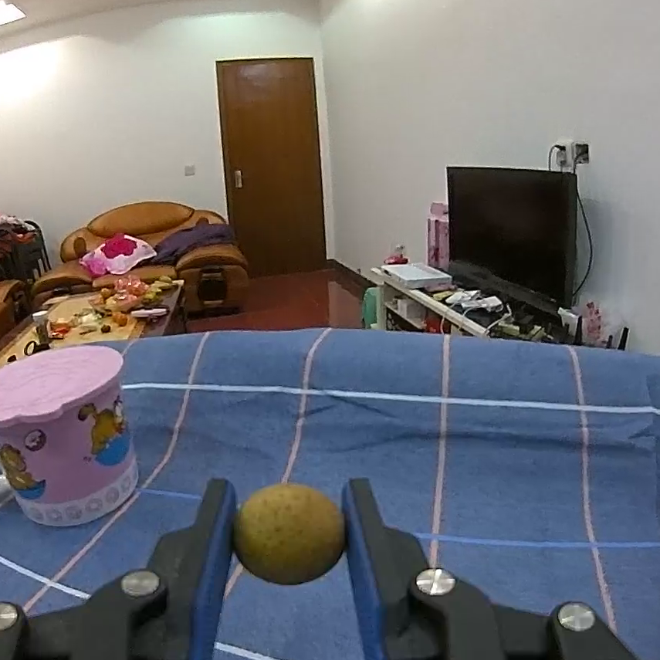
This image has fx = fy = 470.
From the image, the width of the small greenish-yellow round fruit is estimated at 2.6 centimeters.
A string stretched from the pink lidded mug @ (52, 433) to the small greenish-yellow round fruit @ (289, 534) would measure 17.6 centimeters.
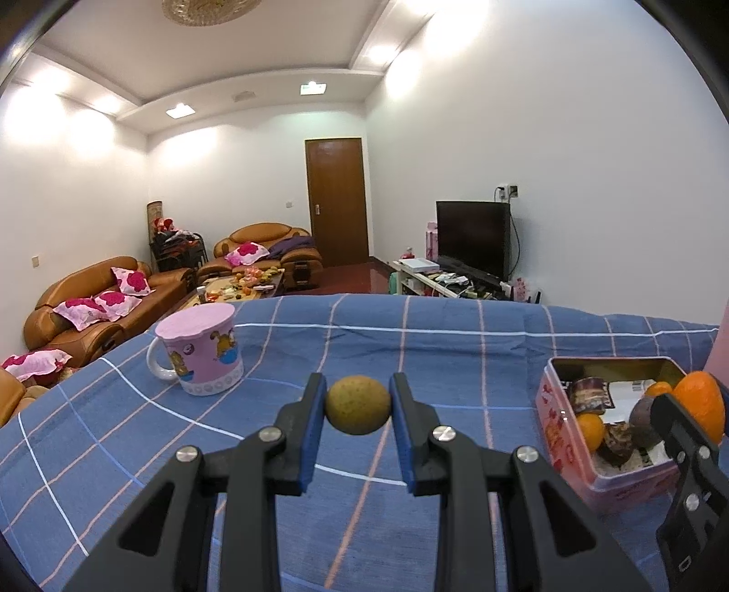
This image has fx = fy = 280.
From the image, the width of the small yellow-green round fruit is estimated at 2.6 centimeters.
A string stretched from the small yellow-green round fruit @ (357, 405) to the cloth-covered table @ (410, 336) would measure 21.4 centimeters.
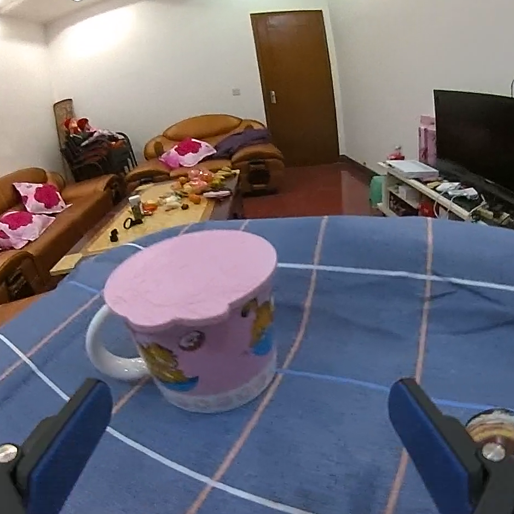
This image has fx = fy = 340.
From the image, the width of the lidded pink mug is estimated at 8.1 centimeters.
